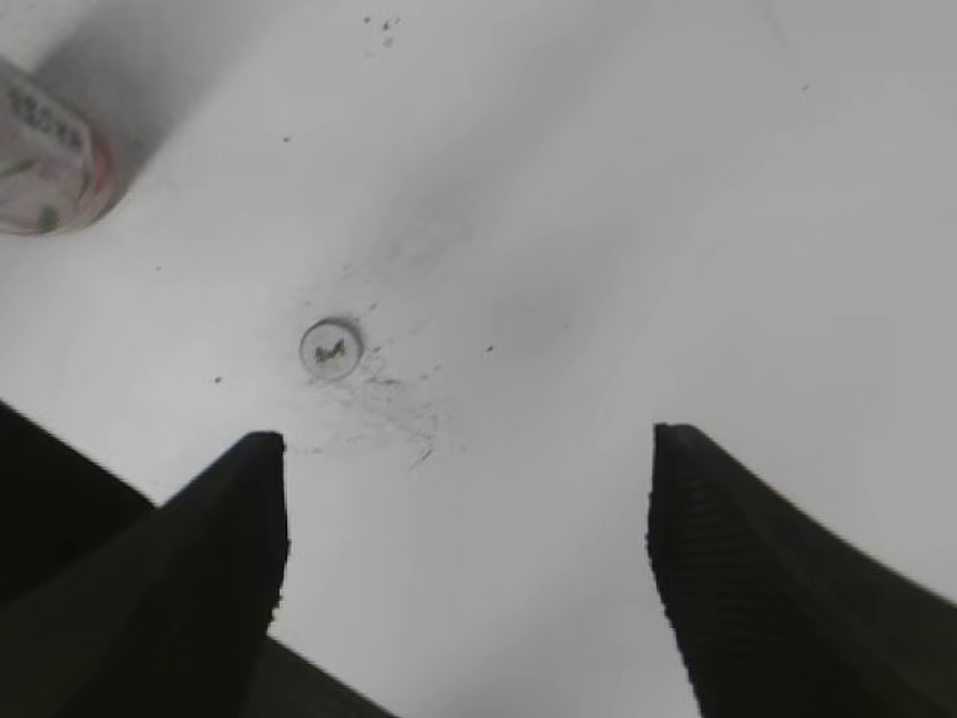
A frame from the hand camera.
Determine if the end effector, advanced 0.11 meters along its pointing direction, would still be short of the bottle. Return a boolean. true
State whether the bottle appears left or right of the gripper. left
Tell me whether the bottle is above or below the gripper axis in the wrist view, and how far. 0.009 meters up
